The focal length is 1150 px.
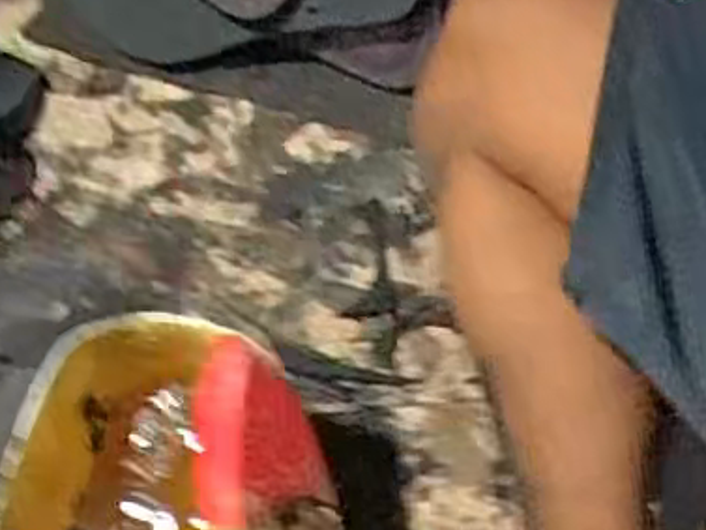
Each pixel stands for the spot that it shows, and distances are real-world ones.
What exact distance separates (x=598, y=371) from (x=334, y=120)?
0.928 feet

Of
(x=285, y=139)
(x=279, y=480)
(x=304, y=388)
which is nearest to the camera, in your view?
(x=279, y=480)

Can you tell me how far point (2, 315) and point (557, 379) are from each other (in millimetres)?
329

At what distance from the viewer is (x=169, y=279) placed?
0.67m

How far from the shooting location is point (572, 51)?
20.43 inches

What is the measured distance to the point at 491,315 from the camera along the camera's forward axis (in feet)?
1.62

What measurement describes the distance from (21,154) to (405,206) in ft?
0.77

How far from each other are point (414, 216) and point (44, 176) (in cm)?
22.7

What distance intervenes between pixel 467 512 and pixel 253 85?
284 mm

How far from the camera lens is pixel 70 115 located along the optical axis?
715 millimetres

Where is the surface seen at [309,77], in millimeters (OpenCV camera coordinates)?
(-25, -112, 694)

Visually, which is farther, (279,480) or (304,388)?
(304,388)

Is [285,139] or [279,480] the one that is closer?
[279,480]

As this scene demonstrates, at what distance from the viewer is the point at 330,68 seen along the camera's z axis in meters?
0.69

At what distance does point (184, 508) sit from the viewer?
56.7 cm

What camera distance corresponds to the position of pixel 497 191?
507 mm

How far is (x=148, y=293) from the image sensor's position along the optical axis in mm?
670

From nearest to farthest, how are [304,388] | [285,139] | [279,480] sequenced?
[279,480]
[304,388]
[285,139]

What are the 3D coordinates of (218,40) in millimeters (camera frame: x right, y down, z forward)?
(-82, -139, 718)

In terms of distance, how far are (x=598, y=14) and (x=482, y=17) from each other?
0.05 meters

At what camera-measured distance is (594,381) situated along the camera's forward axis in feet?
1.57

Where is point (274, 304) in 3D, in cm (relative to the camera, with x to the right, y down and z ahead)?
(-4.4, 2.3, 65.9)
